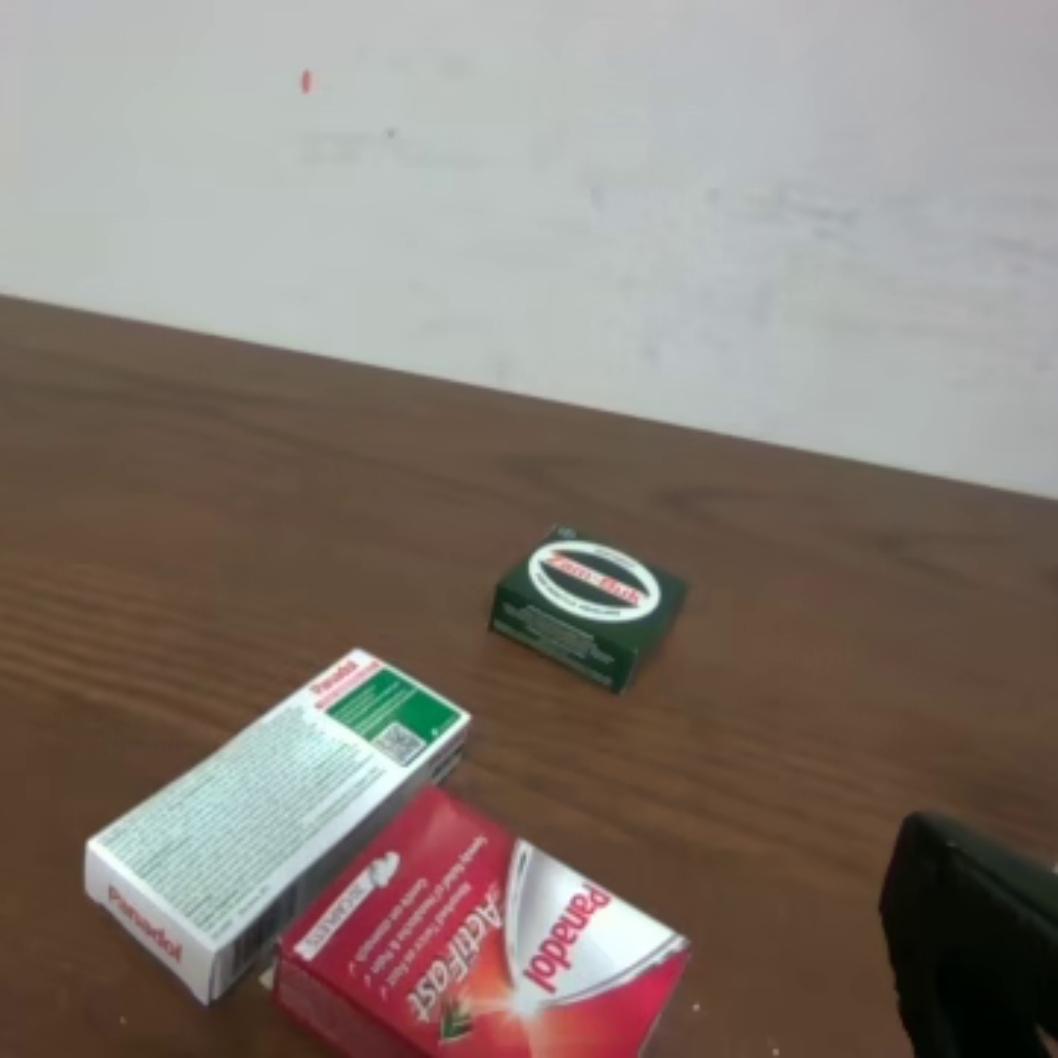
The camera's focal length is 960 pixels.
Prompt: For my lab report, what is the width of the dark green box located at (x=589, y=603)? Answer in centimetres.
Response: 6.5 cm

Prompt: Checking: how far is the dark green box located at (x=589, y=603) from my camera right now? Answer in centimetres.
Response: 38.5 cm

